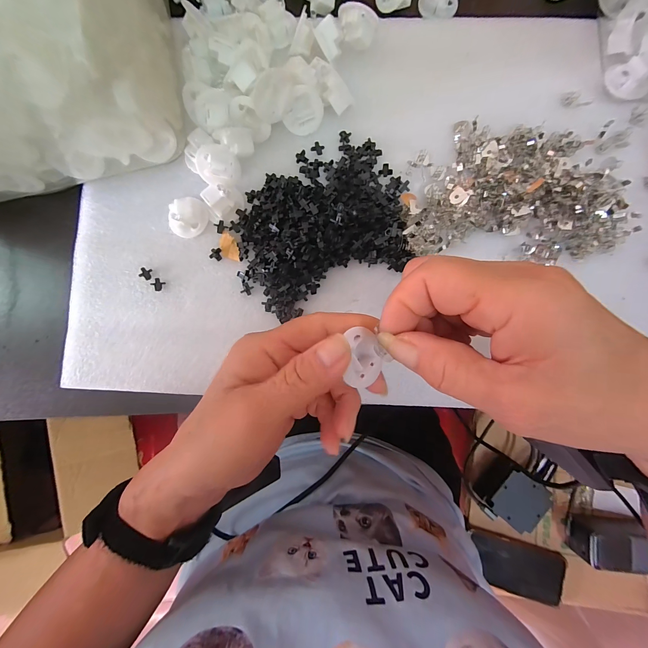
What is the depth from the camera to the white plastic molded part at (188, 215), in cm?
22.2
